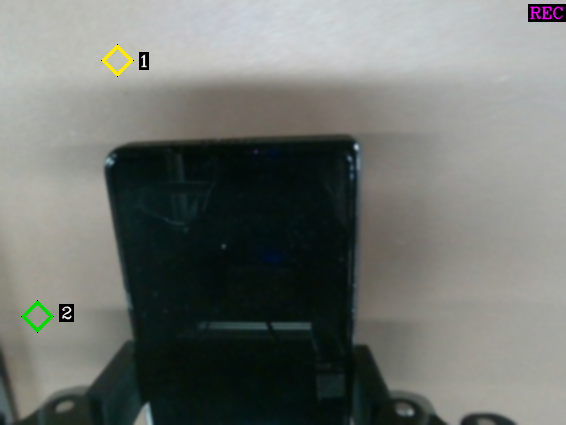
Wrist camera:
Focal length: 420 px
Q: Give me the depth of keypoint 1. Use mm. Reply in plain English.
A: 135 mm.
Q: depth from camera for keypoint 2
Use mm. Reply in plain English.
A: It's 166 mm away.
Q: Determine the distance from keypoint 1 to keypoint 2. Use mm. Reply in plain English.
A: I get 106 mm.
